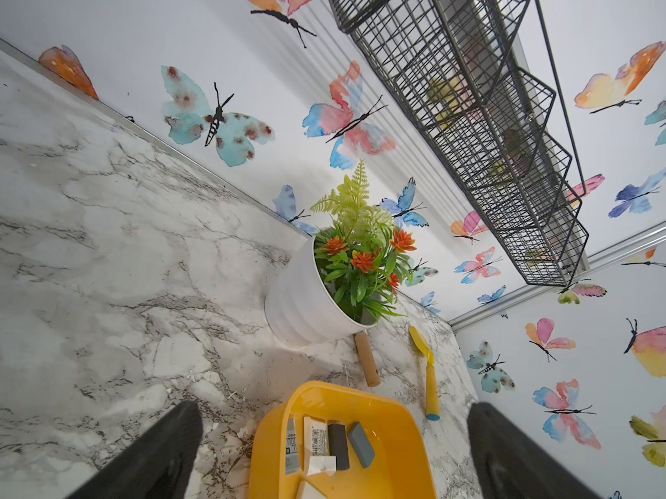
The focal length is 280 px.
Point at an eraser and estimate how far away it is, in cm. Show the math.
Pixel: (357, 437)
Edge pixels: (351, 426), (370, 463)
Size in pixels = sqrt((370 - 351)^2 + (463 - 426)^2) = 42 px
Physical size: about 5.1 cm
Distance from the camera = focal length * physical size / size in pixels = 280 * 5.1 / 42 = 34.0 cm
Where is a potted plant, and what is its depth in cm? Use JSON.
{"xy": [332, 293], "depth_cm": 32.2}
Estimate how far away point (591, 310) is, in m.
0.762
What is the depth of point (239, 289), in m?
0.362
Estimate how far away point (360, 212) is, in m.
0.355
